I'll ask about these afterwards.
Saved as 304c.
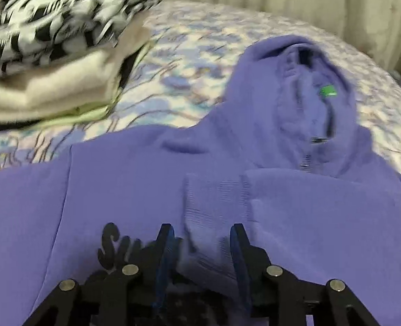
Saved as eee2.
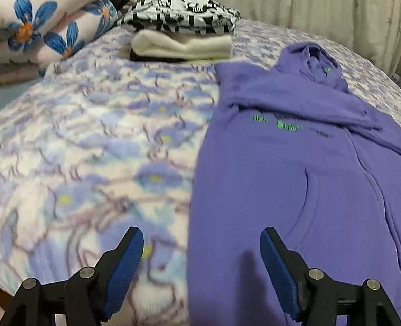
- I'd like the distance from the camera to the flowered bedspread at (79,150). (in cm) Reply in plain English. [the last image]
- Its depth is about 22.8 cm.
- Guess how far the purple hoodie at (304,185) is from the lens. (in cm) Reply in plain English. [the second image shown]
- Its depth is about 21.1 cm.
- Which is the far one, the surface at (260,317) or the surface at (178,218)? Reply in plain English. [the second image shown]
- The surface at (178,218) is farther.
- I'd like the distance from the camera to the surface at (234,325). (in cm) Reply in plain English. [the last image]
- The depth is 10.7 cm.
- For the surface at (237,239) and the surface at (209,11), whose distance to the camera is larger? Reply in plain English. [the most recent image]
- The surface at (209,11), by depth.
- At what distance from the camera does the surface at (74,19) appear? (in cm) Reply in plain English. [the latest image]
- The depth is 52.0 cm.
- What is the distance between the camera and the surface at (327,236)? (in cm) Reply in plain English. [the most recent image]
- Maybe 16.1 cm.
